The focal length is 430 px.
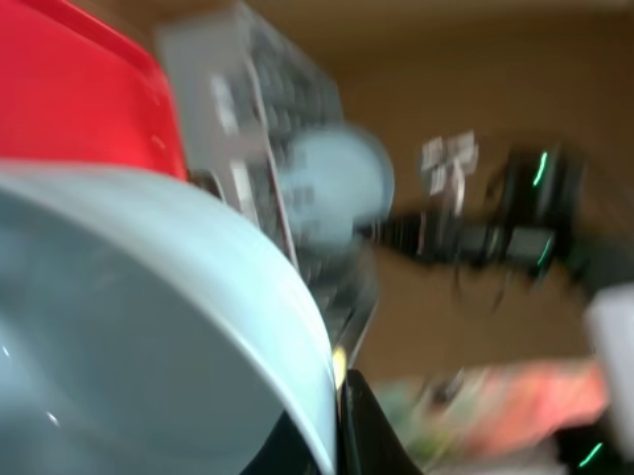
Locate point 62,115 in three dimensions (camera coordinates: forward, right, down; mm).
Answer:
(331, -191, -92)

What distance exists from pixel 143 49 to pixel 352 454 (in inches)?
18.46

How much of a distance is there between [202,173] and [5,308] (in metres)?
0.39

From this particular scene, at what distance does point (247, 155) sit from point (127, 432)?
1.254ft

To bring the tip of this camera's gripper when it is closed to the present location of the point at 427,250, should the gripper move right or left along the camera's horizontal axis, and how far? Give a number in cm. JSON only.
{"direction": "right", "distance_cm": 10.3}

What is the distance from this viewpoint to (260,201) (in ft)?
1.63

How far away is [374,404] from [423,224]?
1.163ft

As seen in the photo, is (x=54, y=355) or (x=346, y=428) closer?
(x=346, y=428)

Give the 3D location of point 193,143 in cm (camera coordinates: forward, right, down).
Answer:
(50.4, -14.2, -10.9)

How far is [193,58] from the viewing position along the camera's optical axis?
494 millimetres

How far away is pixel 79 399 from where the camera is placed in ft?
0.47

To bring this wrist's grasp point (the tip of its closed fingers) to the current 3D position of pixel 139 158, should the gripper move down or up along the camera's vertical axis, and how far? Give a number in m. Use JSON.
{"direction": "up", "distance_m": 0.108}

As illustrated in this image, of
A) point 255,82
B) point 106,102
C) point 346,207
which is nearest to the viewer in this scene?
point 106,102

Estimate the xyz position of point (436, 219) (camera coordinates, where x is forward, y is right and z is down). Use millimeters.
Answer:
(415, 117, -17)

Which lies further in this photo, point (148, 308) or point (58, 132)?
point (58, 132)

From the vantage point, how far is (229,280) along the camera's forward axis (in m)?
0.08

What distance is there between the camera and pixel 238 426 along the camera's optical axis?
0.448 ft

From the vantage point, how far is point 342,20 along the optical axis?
756mm

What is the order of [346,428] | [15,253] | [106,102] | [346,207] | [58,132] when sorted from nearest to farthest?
[346,428]
[15,253]
[58,132]
[106,102]
[346,207]

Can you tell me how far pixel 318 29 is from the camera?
2.517ft

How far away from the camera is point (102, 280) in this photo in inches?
5.21

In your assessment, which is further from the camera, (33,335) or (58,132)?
(58,132)

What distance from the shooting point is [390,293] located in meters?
0.94

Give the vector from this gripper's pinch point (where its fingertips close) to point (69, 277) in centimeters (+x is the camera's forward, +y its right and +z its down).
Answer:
(3.8, -7.9, -2.2)

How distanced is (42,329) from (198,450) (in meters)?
0.06

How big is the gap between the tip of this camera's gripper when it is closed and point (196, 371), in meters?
0.06

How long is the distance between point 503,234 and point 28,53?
1.434 ft
